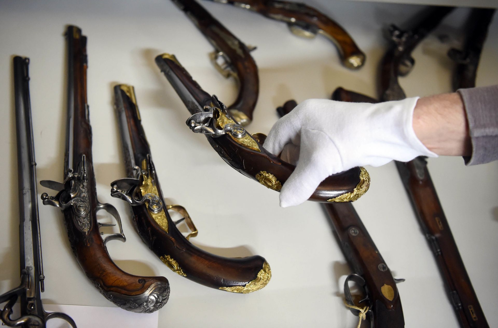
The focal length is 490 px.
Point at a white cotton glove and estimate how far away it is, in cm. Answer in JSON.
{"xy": [340, 140], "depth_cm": 57.7}
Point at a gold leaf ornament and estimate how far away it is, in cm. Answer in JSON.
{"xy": [254, 283], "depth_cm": 66.3}
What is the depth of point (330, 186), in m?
0.59
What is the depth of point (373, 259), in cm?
73.9
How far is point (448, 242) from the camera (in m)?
0.81
